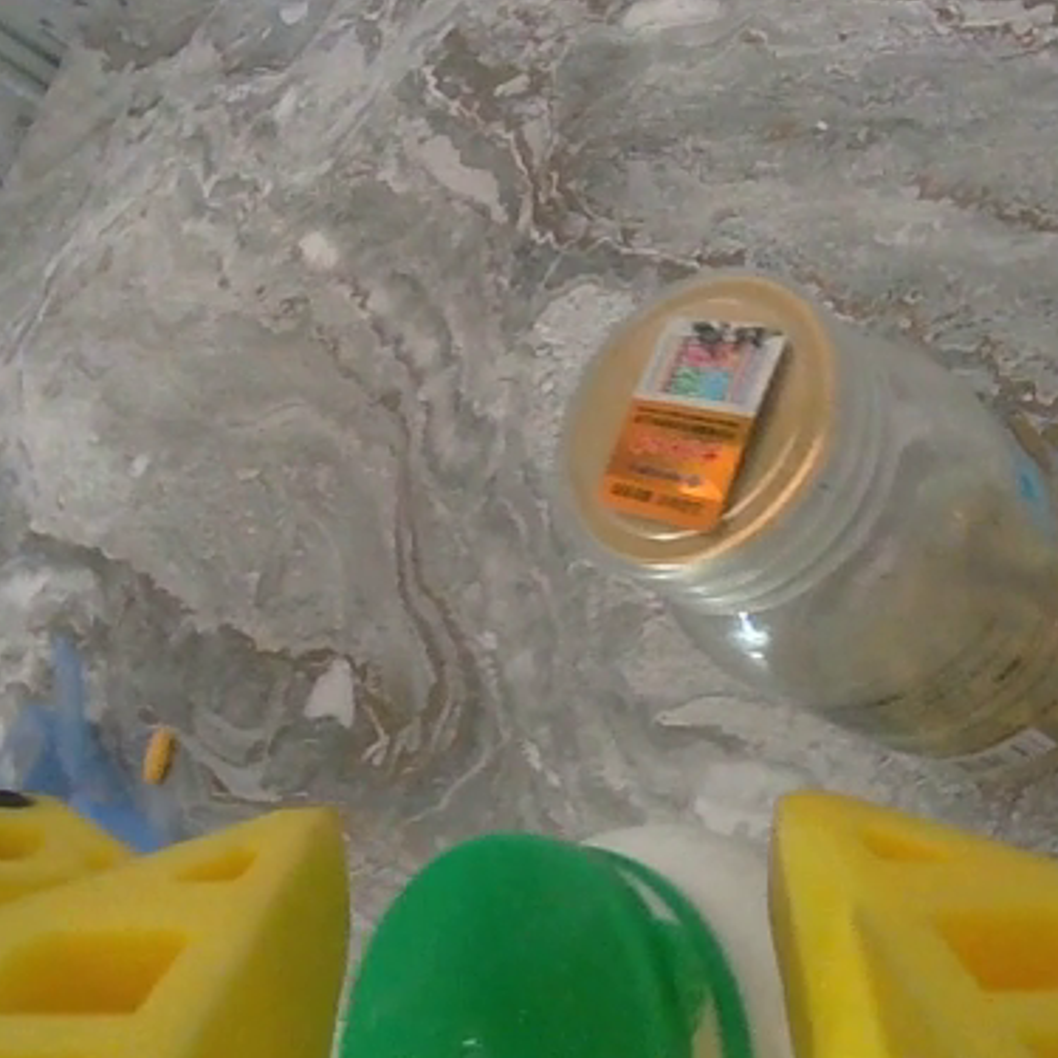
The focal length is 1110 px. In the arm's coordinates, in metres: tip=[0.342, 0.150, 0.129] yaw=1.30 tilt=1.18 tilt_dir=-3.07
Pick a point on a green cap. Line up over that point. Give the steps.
Green cap: at (514, 986)
Going straight down, the gripper lands at: (652, 881)
Error right in the image ≈ -0.014 m
Error up in the image ≈ -0.008 m
Image right, in the arm's axes = (cos(yaw), sin(yaw)) = (cos(1.30), sin(1.30)) = (0.267, 0.964)
Image up, in the arm's axes = (-sin(yaw), cos(yaw)) = (-0.964, 0.267)
Move = error right · image right + error up · image up = -0.014 · (0.267, 0.964) + (-0.008) · (-0.964, 0.267) = (0.004, -0.016) m
Goal = tip + move = (0.342, 0.150) + (0.004, -0.016) = (0.346, 0.134) m
Length of the move = √(0.004² + (-0.016)²) = 0.016 m
Already lined up (within 0.02 m)? 0.016 < 0.02, so yes
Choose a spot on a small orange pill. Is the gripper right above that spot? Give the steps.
Small orange pill: at (159, 751)
Going straight down, the gripper lands at: (652, 881)
Error right in the image ≈ -0.245 m
Error up in the image ≈ 0.093 m
Image right, in the arm's axes = (cos(yaw), sin(yaw)) = (cos(1.30), sin(1.30)) = (0.267, 0.964)
Image up, in the arm's axes = (-sin(yaw), cos(yaw)) = (-0.964, 0.267)
Move = error right · image right + error up · image up = -0.245 · (0.267, 0.964) + 0.093 · (-0.964, 0.267) = (-0.155, -0.211) m
Goal = tip + move = (0.342, 0.150) + (-0.155, -0.211) = (0.187, -0.061) m
Length of the move = √((-0.155)² + (-0.211)²) = 0.262 m
Lined up (within 0.02 m)? 0.262 ≥ 0.02, so no
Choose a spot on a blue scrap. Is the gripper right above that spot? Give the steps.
Blue scrap: at (66, 734)
Going straight down, the gripper lands at: (652, 881)
Error right in the image ≈ -0.269 m
Error up in the image ≈ 0.099 m
Image right, in the arm's axes = (cos(yaw), sin(yaw)) = (cos(1.30), sin(1.30)) = (0.267, 0.964)
Image up, in the arm's axes = (-sin(yaw), cos(yaw)) = (-0.964, 0.267)
Move = error right · image right + error up · image up = -0.269 · (0.267, 0.964) + 0.099 · (-0.964, 0.267) = (-0.167, -0.233) m
Goal = tip + move = (0.342, 0.150) + (-0.167, -0.233) = (0.175, -0.083) m
Length of the move = √((-0.167)² + (-0.233)²) = 0.287 m
Lined up (within 0.02 m)? 0.287 ≥ 0.02, so no
